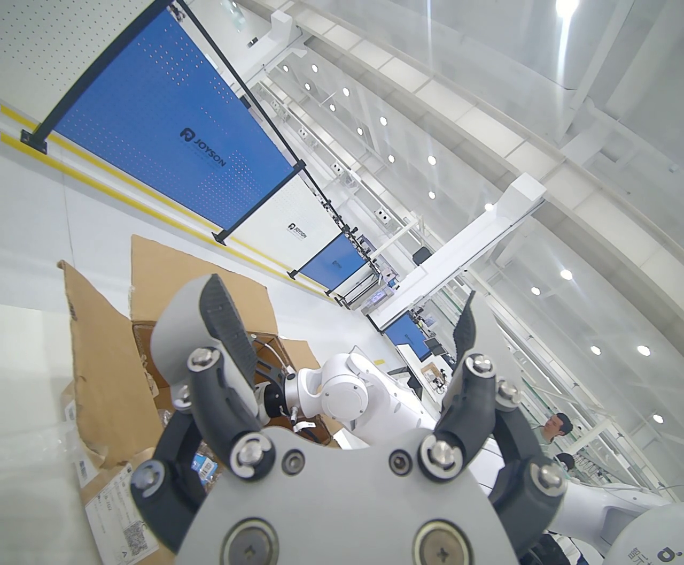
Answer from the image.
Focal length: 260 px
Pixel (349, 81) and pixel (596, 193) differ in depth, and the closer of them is pixel (596, 193).
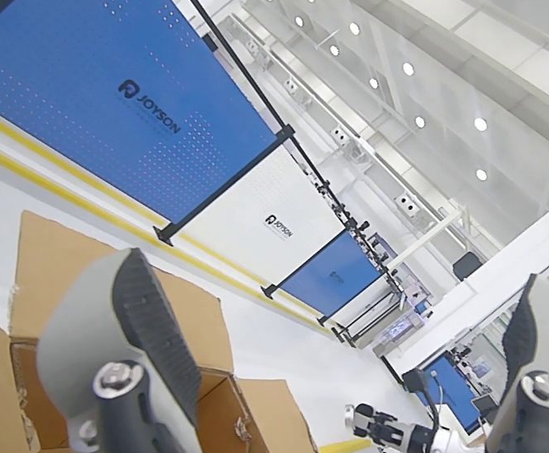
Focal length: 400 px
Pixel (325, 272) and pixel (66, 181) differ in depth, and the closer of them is pixel (66, 181).
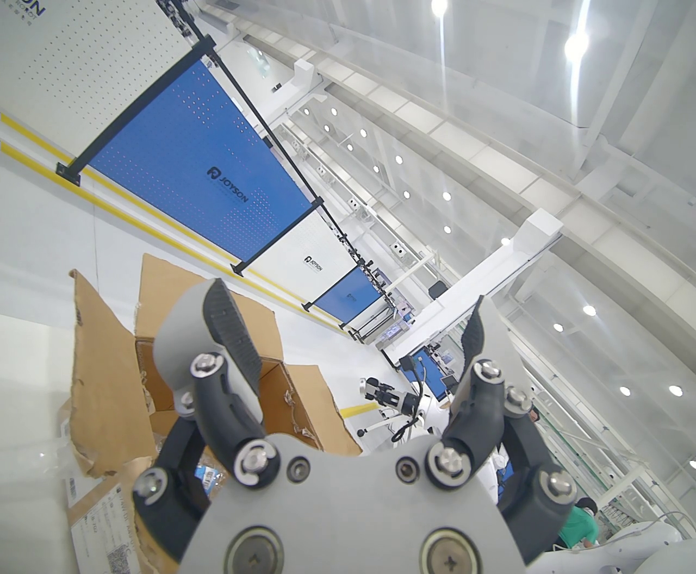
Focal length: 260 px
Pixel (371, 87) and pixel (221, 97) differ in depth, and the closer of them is pixel (221, 97).
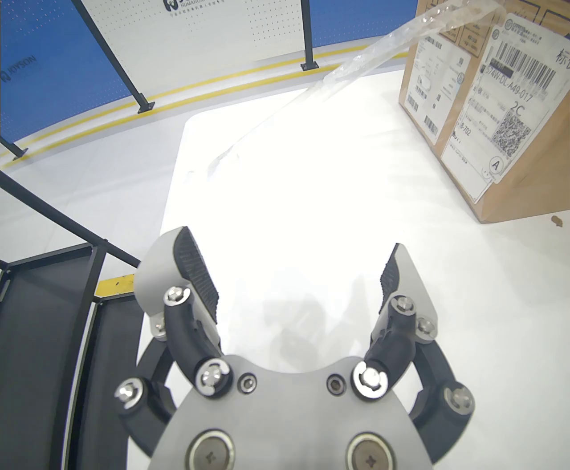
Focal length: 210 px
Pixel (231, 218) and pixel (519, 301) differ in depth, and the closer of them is pixel (519, 301).
